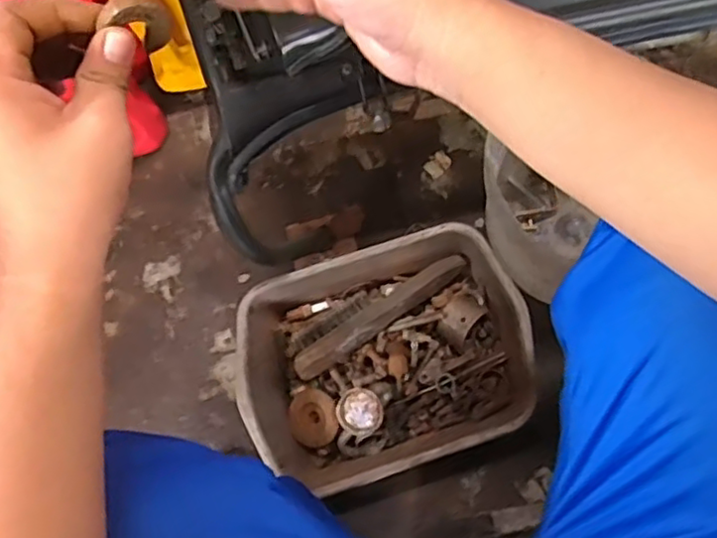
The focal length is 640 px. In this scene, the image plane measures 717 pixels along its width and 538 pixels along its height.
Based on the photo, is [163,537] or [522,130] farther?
[163,537]

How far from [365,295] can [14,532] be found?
56.2cm

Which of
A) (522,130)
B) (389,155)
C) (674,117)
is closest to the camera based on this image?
(674,117)

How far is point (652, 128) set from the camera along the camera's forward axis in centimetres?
27.5

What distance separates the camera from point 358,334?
81.6 cm

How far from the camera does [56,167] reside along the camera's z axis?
0.312 meters

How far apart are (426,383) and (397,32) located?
1.923 feet

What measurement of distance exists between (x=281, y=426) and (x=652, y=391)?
1.756 ft

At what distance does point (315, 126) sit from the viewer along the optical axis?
960 mm

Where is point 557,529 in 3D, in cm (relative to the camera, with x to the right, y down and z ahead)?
(13.7, 17.5, 44.0)

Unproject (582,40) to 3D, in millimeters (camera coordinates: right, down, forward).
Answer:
(105, -107, 284)

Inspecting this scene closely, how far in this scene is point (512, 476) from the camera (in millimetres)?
844

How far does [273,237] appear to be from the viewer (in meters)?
0.948

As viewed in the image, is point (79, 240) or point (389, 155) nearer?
point (79, 240)

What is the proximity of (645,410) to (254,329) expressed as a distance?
20.87 inches

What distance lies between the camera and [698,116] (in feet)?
0.908

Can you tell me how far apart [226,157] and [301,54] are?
0.173 meters

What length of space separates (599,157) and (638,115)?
2.7 centimetres

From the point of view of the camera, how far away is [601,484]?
16.42 inches

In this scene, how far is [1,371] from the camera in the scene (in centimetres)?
31.6

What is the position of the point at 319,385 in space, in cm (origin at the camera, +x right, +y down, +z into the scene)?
(-4.4, 14.4, 84.2)

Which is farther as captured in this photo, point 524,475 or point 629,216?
point 524,475

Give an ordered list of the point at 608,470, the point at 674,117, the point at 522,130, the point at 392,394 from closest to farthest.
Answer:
1. the point at 674,117
2. the point at 522,130
3. the point at 608,470
4. the point at 392,394
